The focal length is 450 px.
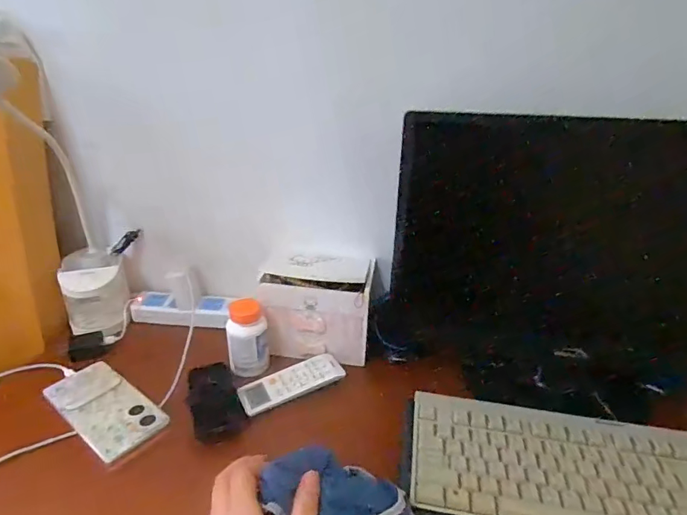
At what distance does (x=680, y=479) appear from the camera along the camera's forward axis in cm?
44.9

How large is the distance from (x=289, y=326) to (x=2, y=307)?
410mm

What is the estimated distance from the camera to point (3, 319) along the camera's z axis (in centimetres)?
63.4

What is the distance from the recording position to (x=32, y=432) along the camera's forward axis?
547 mm

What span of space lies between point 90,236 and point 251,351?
1.120 feet

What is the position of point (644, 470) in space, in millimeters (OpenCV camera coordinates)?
(304, 216, 457)

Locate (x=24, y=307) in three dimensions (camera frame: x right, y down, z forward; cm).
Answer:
(-44.7, 7.0, 62.2)

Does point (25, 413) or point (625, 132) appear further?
point (25, 413)

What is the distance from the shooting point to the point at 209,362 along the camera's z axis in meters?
0.601

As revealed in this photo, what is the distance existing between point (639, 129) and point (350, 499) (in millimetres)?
446

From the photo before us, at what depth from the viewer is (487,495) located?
1.422 ft

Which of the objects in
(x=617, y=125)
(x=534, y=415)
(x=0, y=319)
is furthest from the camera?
(x=0, y=319)

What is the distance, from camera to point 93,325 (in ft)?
2.218

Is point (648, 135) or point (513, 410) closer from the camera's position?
point (648, 135)

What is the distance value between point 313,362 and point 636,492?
1.216 ft

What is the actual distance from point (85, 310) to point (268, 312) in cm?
29.6

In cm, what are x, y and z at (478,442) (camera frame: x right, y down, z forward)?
(14.5, 20.0, 48.5)

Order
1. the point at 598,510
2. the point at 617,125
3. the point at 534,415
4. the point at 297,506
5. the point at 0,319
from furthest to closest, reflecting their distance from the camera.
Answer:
the point at 0,319
the point at 534,415
the point at 617,125
the point at 598,510
the point at 297,506

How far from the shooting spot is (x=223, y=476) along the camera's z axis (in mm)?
387

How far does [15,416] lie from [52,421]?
41 millimetres

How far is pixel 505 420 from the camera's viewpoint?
51.0 cm

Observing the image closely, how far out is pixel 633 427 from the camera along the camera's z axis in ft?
1.643

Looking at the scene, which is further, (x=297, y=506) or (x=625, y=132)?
(x=625, y=132)
